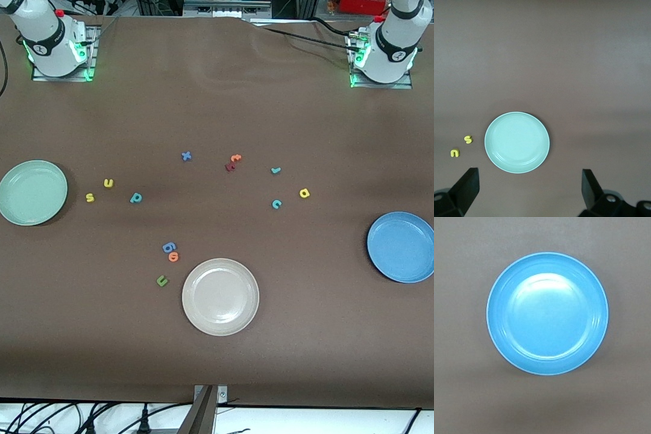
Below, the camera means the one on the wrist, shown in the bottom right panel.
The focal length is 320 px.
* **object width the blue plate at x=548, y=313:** 7.9 inches
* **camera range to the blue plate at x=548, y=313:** 20.9 inches
